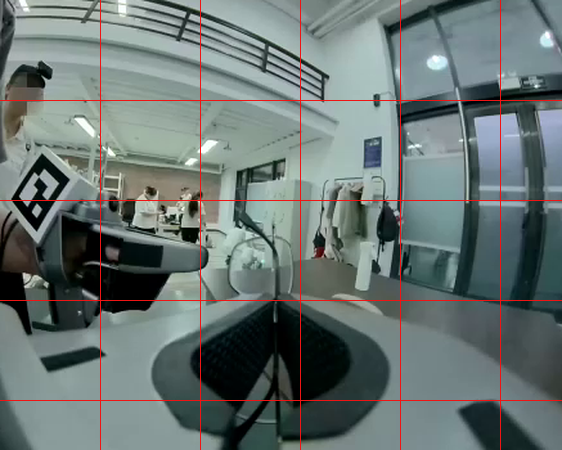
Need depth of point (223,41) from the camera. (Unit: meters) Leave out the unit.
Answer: 1.95
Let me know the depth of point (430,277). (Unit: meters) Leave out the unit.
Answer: 2.32
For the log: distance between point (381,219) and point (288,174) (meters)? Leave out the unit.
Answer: 2.54
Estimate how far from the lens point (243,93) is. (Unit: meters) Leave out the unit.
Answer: 2.08
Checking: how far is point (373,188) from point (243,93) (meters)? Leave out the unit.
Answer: 2.13
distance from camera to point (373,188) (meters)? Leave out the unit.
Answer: 2.48
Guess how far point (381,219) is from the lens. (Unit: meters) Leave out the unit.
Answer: 2.19
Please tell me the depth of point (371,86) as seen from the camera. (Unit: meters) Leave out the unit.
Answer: 2.45
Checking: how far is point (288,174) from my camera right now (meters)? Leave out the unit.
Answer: 4.25
